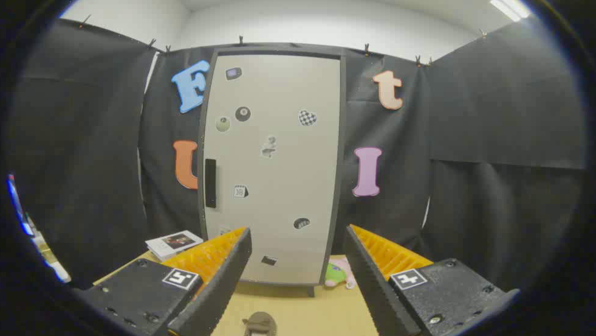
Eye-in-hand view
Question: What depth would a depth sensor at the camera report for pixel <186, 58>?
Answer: 1.009 m

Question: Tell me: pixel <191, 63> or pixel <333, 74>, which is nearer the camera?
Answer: pixel <333, 74>

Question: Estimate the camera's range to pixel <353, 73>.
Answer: 1.037 m

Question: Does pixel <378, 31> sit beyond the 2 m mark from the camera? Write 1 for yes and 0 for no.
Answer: 0

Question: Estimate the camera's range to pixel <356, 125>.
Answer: 1.050 m

